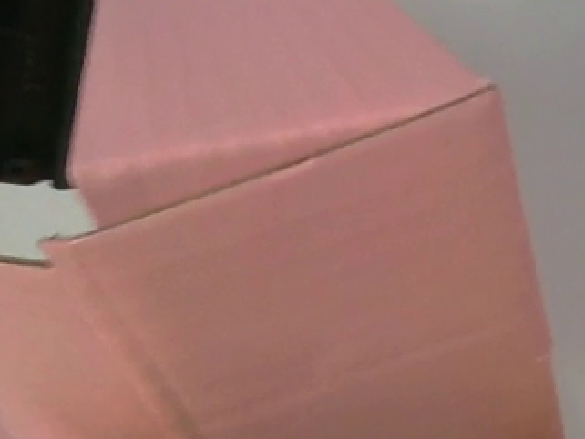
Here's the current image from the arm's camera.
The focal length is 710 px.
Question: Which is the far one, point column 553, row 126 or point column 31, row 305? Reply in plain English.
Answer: Of point column 553, row 126 and point column 31, row 305, the more distant from the viewpoint is point column 553, row 126.

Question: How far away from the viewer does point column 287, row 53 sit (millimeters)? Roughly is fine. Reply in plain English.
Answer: The estimated depth of point column 287, row 53 from the camera is 88 millimetres.

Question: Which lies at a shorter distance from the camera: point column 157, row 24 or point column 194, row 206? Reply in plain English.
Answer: When point column 157, row 24 and point column 194, row 206 are compared by distance to the camera, the closer is point column 194, row 206.

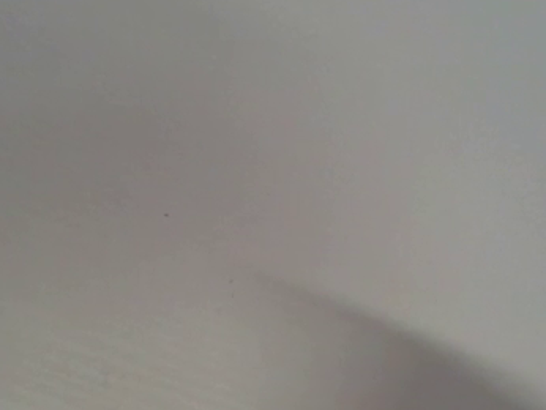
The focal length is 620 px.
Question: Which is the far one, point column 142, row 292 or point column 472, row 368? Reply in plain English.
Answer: Of point column 142, row 292 and point column 472, row 368, the more distant from the viewpoint is point column 472, row 368.

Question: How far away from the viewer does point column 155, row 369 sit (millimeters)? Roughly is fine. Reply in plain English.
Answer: The estimated depth of point column 155, row 369 from the camera is 189 millimetres.

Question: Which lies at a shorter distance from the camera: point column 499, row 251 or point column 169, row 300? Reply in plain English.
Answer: When point column 499, row 251 and point column 169, row 300 are compared by distance to the camera, the closer is point column 169, row 300.

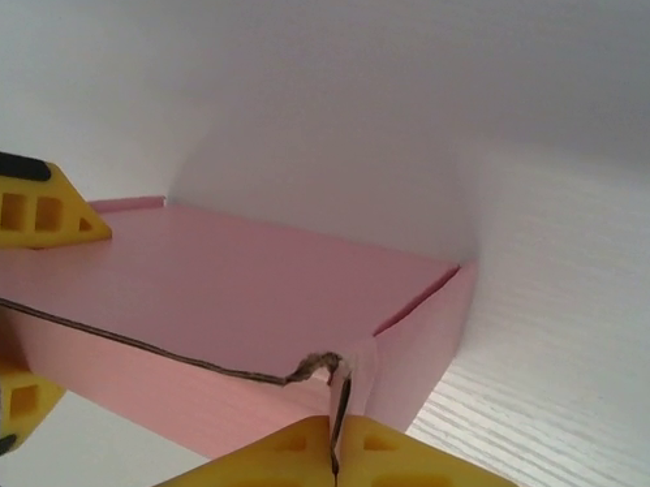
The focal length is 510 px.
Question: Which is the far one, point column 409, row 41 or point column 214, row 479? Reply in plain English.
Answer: Of point column 409, row 41 and point column 214, row 479, the more distant from the viewpoint is point column 409, row 41.

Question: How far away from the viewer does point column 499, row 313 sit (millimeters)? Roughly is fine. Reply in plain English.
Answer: The estimated depth of point column 499, row 313 from the camera is 182 millimetres.

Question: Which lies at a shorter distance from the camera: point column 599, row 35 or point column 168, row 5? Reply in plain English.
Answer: When point column 599, row 35 and point column 168, row 5 are compared by distance to the camera, the closer is point column 599, row 35.

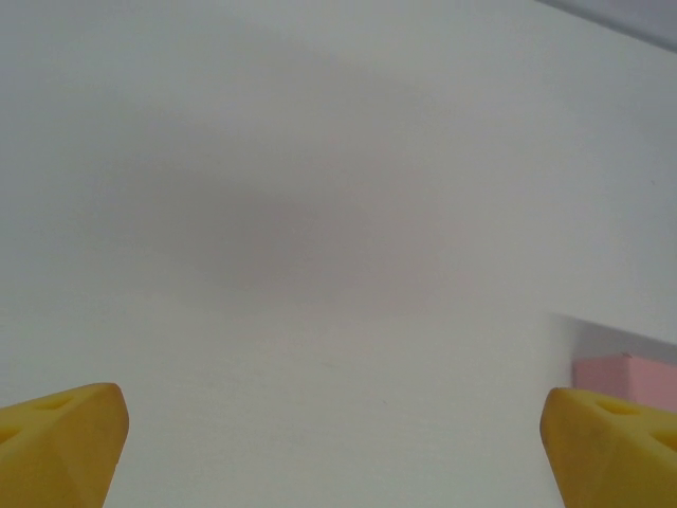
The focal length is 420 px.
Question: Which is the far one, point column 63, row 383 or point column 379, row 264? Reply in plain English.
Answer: Of point column 63, row 383 and point column 379, row 264, the more distant from the viewpoint is point column 379, row 264.

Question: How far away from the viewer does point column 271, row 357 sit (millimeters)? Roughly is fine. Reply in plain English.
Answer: The estimated depth of point column 271, row 357 from the camera is 233 millimetres.

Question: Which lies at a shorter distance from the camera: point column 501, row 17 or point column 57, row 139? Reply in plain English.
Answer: When point column 501, row 17 and point column 57, row 139 are compared by distance to the camera, the closer is point column 57, row 139.

